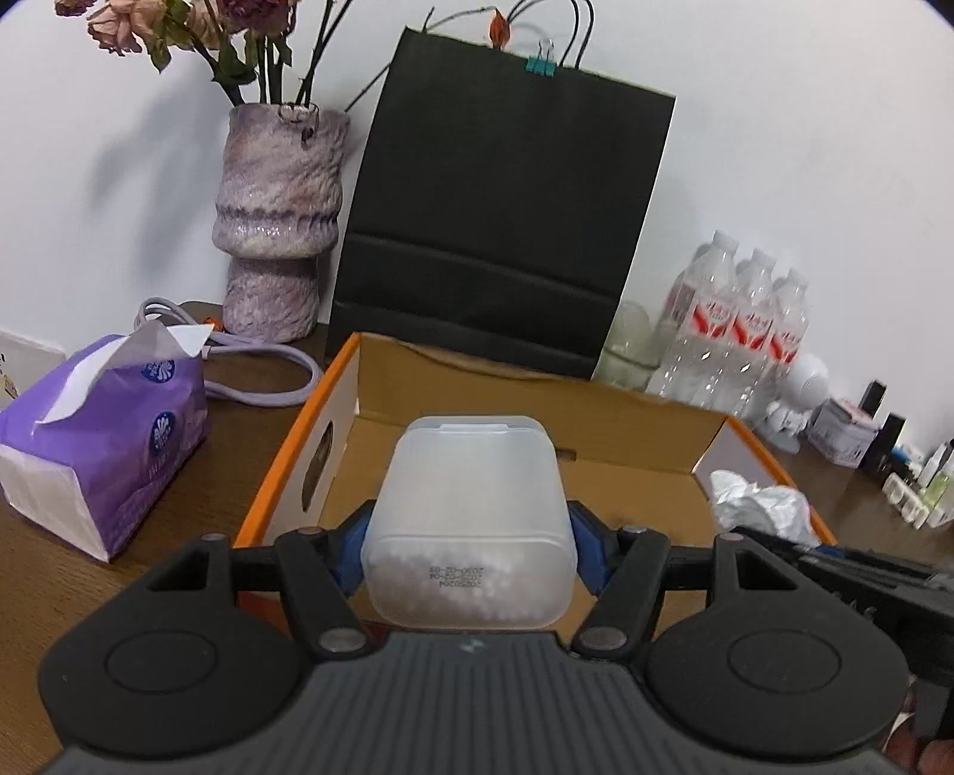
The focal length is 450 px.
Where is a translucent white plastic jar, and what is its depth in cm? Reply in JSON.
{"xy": [468, 519], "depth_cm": 11.4}
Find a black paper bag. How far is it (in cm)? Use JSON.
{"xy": [501, 221], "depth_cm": 36.1}
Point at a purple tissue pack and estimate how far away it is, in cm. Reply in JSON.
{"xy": [102, 430], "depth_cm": 16.2}
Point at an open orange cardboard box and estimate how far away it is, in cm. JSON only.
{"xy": [299, 442], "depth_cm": 19.7}
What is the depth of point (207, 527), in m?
0.215
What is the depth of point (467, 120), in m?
0.325
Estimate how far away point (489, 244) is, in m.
0.370
